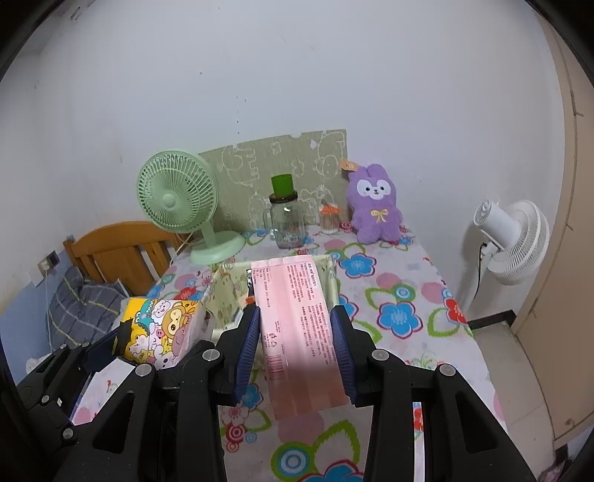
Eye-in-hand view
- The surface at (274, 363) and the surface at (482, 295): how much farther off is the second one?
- ~72.7 centimeters
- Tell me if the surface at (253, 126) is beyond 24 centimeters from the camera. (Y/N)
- Y
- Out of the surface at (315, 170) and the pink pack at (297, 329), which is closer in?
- the pink pack at (297, 329)
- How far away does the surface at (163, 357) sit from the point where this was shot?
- ~10.4 centimeters
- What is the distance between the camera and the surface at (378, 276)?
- ~45.0 centimeters
